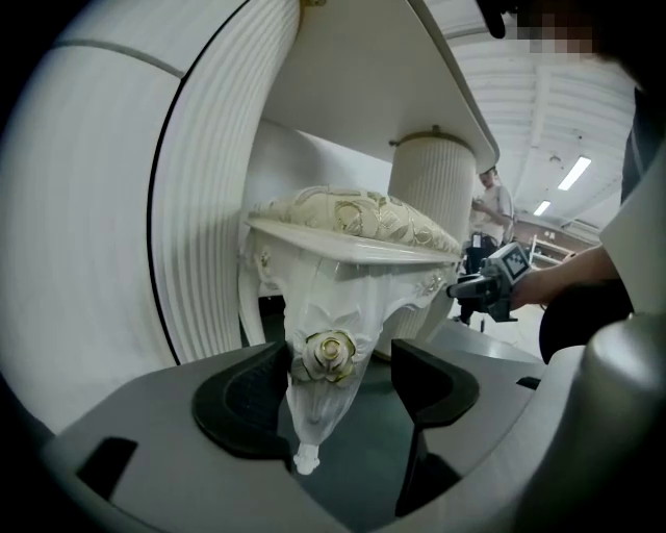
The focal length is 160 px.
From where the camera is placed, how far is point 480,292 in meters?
0.244
